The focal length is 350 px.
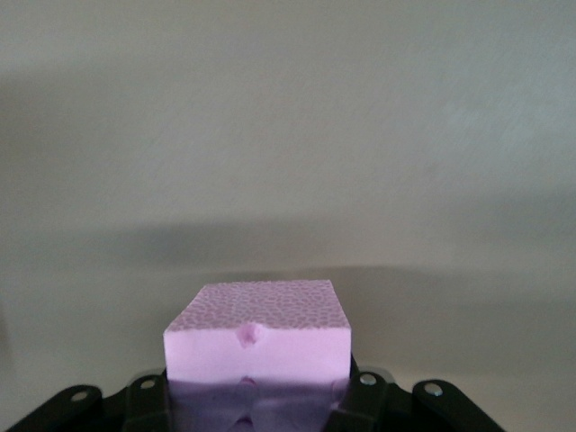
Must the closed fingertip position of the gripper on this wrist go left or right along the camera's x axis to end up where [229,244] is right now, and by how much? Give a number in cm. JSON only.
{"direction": "left", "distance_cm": 3.1}

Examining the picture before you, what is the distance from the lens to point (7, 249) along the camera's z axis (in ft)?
0.881

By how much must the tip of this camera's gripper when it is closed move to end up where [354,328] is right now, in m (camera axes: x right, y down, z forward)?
(0.053, 0.014, 0.065)

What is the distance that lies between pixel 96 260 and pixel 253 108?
0.527ft

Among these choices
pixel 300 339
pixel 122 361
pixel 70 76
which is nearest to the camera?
pixel 300 339

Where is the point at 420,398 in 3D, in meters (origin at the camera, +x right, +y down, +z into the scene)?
(0.039, 0.054, 0.102)

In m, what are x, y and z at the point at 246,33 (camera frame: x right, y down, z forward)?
(-0.028, -0.117, 0.219)

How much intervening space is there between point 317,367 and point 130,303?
0.635ft

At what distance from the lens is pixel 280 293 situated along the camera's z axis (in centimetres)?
14.7

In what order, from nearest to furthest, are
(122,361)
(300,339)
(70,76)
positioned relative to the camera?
1. (300,339)
2. (70,76)
3. (122,361)

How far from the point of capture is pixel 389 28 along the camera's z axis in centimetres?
20.5

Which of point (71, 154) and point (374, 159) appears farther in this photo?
point (71, 154)

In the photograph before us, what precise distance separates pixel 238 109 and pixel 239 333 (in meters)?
0.159

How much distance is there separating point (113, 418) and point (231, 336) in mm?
42

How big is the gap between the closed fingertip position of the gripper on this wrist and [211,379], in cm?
5.6

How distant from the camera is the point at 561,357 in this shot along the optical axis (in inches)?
8.22

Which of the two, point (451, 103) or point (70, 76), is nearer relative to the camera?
point (451, 103)

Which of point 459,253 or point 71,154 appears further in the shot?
point 71,154

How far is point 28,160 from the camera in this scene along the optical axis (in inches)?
10.06

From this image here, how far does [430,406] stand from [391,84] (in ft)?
0.573

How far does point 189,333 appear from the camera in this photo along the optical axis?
10.9 centimetres

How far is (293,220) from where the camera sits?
8.96 inches

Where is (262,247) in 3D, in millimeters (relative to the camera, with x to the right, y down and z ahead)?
(-19, 20, 233)

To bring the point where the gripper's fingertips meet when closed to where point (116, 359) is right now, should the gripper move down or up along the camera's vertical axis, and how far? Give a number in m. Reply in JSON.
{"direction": "down", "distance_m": 0.049}

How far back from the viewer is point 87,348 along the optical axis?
267mm

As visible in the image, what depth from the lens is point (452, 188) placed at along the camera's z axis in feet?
0.684

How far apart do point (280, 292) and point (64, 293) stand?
8.14 inches
